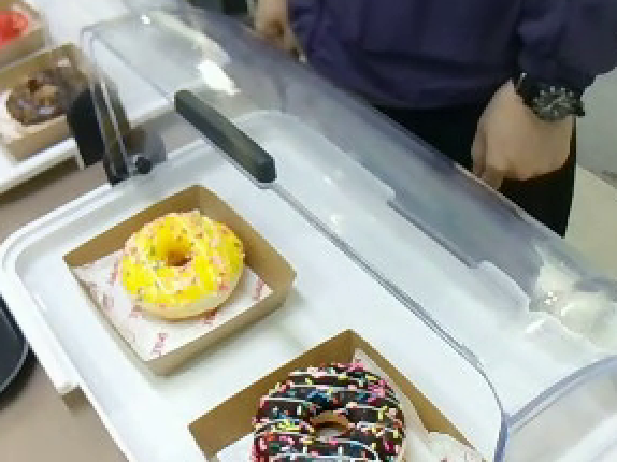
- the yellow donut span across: 8.7 cm
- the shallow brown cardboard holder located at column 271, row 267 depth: 57.5 cm
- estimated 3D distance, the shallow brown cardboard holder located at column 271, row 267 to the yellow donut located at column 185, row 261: 6.9 cm
